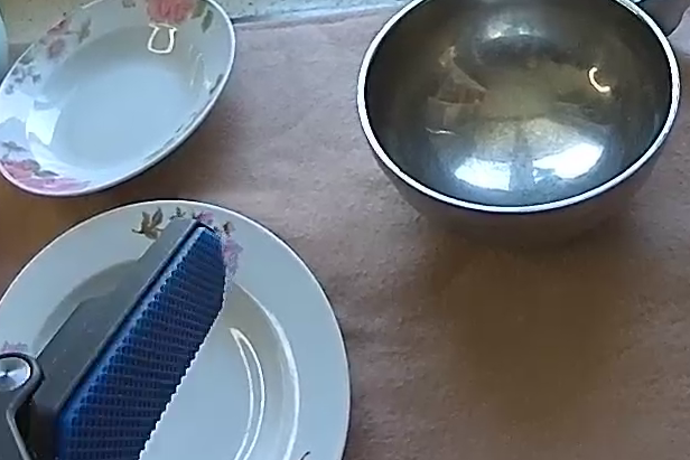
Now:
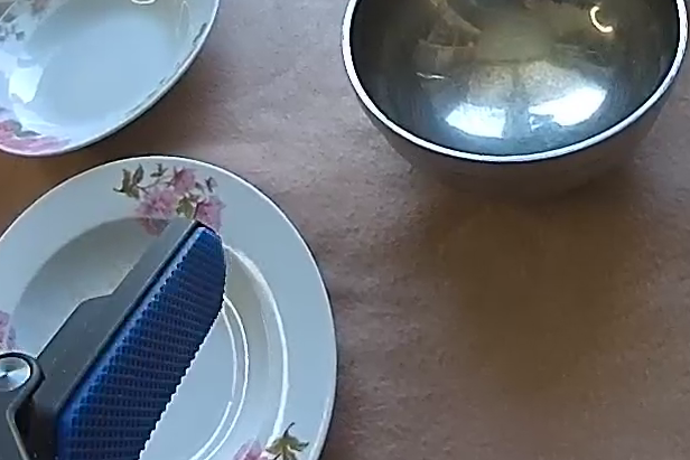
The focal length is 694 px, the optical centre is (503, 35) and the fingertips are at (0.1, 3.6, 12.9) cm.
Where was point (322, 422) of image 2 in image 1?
[336, 453]
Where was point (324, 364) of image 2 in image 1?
[338, 399]
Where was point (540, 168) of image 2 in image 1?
[541, 218]
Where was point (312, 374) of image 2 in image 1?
[324, 409]
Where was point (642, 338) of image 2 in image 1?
[634, 376]
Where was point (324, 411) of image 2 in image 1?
[338, 443]
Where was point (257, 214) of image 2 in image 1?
[272, 257]
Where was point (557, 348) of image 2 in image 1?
[554, 385]
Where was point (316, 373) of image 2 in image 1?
[329, 407]
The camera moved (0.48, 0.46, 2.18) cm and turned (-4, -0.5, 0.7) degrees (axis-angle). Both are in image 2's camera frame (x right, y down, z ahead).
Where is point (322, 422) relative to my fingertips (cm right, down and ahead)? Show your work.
In image 1: (336, 453)
Lens distortion: too large to triangulate
Depth by eye: about 22.1 cm
Right of the camera: about -6.7 cm
Down from the camera: about 14.4 cm
From the fingertips = (right, down, depth) - fingertips = (-6.7, 14.4, 22.1) - (0.1, 3.6, 12.9) = (-6.8, 10.8, 9.2) cm
Between the fingers? no
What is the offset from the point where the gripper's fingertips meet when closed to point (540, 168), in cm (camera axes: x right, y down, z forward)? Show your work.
In image 1: (541, 218)
Lens distortion: small
Corrected for the turn = (541, 218) rotated by (4, 0.5, -0.7) degrees = (548, 167)
Shift in x = 548 - 540 = 8 px, too small to triangulate
Depth by eye: about 24.7 cm
Right of the camera = (x - centre x) * depth / focal length = (540 - 503) * 24.7 / 694 = 1.3 cm
Down from the camera = (y - centre y) * depth / focal length = (168 - 35) * 24.7 / 694 = 4.7 cm
From the fingertips = (right, down, depth) - fingertips = (1.3, 4.7, 24.7) - (0.1, 3.6, 12.9) = (1.2, 1.1, 11.8) cm
Between the fingers? no
